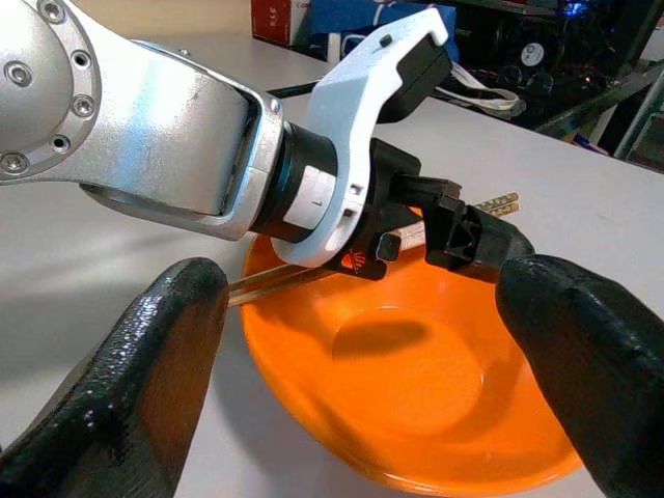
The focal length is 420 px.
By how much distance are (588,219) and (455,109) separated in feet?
1.101

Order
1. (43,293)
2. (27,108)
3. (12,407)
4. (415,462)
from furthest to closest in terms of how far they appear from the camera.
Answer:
(43,293) > (12,407) > (415,462) > (27,108)

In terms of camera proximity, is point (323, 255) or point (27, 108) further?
point (323, 255)

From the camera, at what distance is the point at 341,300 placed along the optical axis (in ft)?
0.867

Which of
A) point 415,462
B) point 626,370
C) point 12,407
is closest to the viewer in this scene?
point 626,370

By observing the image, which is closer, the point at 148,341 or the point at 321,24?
the point at 148,341

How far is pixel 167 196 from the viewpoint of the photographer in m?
0.132

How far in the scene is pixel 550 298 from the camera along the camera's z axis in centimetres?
7.9

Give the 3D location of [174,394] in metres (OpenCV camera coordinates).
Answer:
(-0.026, 0.025, 0.069)

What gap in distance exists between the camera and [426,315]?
0.268m

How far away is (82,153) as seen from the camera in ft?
0.387

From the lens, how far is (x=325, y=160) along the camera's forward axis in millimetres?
154

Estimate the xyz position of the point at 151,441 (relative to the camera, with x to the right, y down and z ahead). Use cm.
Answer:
(-2.7, 2.9, 6.2)

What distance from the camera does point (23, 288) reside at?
26.0 centimetres

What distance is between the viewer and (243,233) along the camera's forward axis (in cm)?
14.9

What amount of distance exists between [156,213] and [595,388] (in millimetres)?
128

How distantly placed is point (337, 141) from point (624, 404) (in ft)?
0.403

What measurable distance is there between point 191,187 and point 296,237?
45 mm

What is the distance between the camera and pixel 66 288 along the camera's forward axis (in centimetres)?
26.3

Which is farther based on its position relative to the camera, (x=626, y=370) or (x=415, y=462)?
(x=415, y=462)

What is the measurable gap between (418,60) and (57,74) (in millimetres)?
122

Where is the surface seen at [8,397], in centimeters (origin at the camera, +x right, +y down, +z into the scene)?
(-15.6, 7.4, 20.2)
